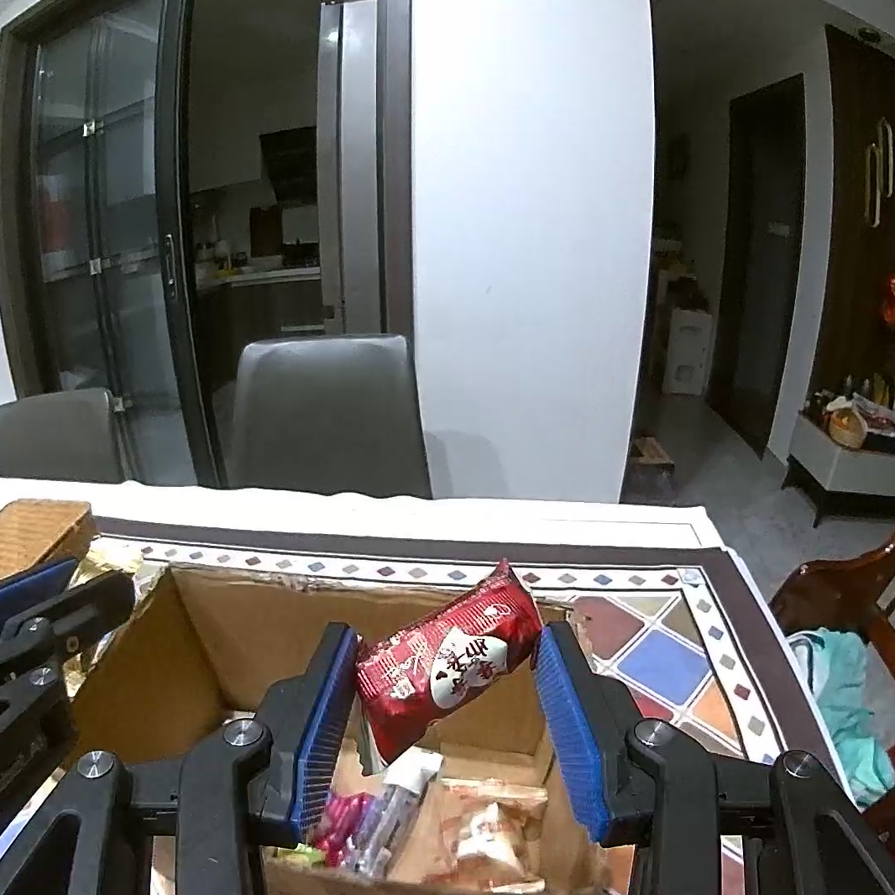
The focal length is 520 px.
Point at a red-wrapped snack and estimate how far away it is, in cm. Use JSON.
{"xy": [446, 657], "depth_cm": 11.4}
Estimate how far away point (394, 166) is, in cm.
107.4
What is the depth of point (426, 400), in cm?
137.4
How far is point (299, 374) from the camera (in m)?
0.993
